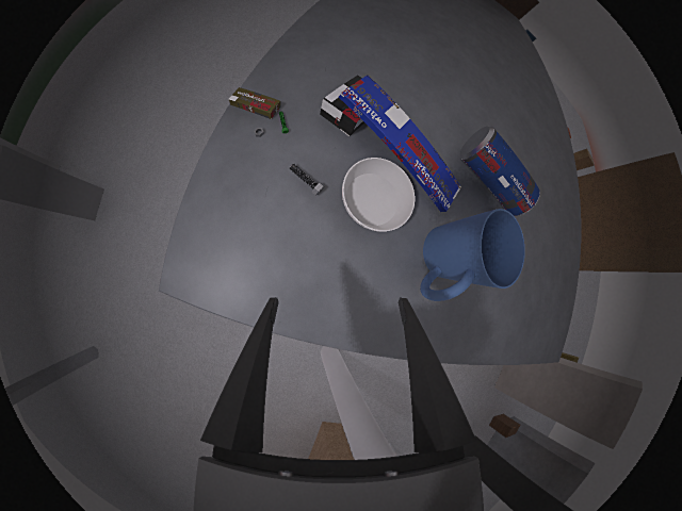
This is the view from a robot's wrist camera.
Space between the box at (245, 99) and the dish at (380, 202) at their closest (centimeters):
11.2
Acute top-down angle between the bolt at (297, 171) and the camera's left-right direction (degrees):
41
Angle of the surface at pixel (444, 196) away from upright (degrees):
78
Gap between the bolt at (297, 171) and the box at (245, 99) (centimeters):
6.8
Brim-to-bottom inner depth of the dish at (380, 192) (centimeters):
2.3
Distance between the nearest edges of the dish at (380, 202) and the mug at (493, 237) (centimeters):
3.9
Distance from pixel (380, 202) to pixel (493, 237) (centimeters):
13.2
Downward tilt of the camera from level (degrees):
79
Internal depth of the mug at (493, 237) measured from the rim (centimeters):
9.0
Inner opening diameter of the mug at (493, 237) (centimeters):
6.8
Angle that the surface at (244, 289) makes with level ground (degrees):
0
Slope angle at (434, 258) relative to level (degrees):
87
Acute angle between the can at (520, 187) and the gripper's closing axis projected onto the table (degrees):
35
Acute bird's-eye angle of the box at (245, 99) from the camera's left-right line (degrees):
25
